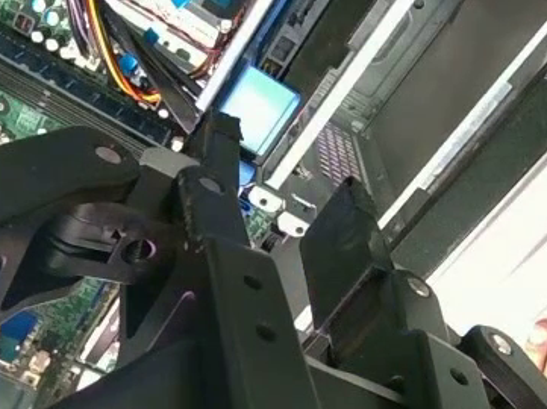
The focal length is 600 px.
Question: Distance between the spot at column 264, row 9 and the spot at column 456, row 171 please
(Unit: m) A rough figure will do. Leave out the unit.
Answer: 0.09

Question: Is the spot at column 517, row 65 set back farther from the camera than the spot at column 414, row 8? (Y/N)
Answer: N.

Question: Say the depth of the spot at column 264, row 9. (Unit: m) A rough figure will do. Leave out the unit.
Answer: 0.21

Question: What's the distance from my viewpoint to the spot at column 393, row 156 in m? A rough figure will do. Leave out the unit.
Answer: 0.31

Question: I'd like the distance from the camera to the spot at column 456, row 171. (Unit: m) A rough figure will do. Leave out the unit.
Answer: 0.21

